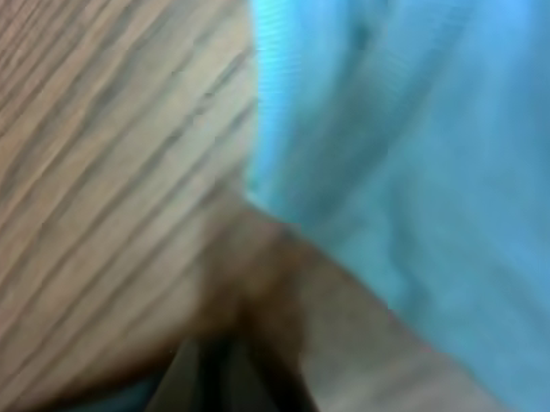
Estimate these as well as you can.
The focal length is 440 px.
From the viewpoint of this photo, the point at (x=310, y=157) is 11.3 centimetres away.
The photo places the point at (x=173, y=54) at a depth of 11.4 centimetres.
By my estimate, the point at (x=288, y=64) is 11.0 centimetres from the camera.
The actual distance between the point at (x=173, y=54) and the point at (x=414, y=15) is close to 5.9 centimetres.
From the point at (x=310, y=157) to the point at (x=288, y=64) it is 2.4 centimetres.
